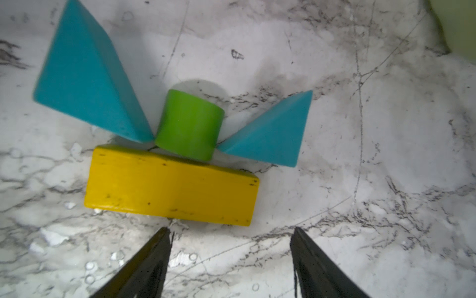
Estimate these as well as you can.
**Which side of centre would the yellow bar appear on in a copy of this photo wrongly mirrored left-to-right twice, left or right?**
left

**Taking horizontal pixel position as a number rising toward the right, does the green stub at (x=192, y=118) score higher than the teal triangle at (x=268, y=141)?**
no

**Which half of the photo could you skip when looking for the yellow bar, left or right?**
right

